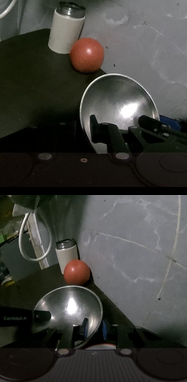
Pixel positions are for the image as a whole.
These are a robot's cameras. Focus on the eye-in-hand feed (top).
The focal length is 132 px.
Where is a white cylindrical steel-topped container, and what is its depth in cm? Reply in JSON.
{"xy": [65, 30], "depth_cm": 25.2}
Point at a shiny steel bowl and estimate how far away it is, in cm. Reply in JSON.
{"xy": [117, 104], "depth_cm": 18.7}
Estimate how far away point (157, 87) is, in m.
0.23
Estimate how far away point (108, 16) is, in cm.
23.3
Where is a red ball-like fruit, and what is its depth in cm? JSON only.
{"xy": [87, 55], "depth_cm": 23.6}
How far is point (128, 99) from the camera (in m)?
0.19
